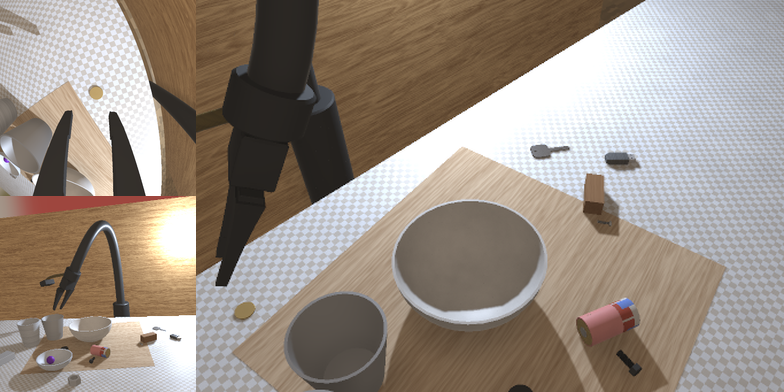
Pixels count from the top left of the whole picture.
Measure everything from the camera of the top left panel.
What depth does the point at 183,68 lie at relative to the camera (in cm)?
41.3

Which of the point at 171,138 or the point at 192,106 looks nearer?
the point at 192,106

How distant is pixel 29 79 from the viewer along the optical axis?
19.6 cm

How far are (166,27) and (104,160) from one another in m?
0.568

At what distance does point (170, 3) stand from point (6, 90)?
58.6 centimetres

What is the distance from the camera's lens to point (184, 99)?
48.7cm

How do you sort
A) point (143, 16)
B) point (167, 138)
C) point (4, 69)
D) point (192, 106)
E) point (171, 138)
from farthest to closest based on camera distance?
point (167, 138) > point (171, 138) > point (143, 16) > point (192, 106) > point (4, 69)

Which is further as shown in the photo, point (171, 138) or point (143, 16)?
point (171, 138)

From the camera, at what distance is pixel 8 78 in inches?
7.87

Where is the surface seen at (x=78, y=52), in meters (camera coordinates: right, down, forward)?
(-0.030, -0.071, 0.174)

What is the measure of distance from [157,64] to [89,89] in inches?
27.43

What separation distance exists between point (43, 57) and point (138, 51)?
15.9cm

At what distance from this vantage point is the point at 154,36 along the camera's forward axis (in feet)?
1.881

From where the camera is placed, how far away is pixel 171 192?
1.482 m

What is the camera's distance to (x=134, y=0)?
54.3cm

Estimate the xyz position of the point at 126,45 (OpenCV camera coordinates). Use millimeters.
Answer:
(43, -80, 163)

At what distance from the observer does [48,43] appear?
6.76 inches
